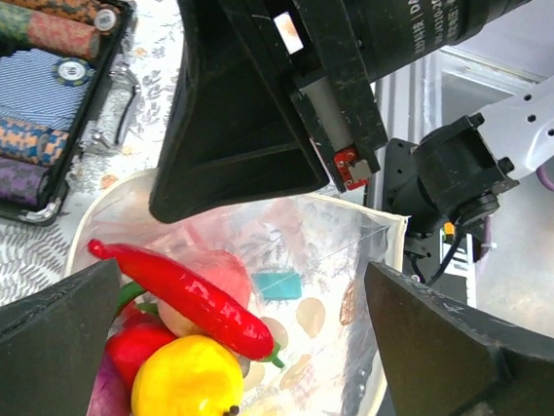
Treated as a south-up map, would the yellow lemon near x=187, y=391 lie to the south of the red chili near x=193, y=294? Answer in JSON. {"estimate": "no"}
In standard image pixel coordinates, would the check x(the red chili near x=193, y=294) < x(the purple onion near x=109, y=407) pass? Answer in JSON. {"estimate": "no"}
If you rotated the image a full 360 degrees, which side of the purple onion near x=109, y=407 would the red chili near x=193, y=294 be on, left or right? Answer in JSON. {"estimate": "right"}
